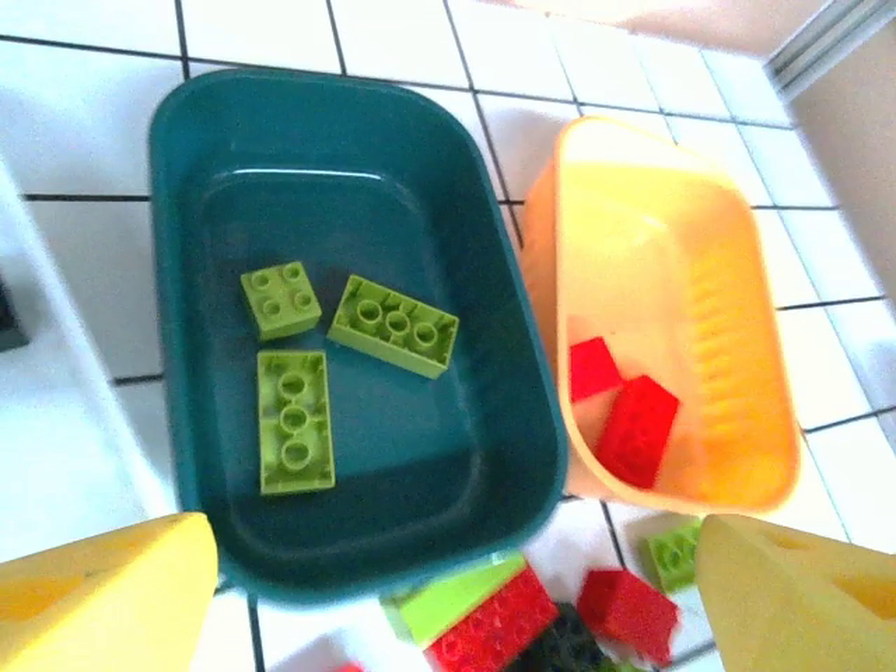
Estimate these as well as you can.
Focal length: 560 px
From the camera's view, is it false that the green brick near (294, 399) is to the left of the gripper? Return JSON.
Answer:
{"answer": "no"}
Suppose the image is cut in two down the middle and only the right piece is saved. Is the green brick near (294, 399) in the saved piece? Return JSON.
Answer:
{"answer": "no"}
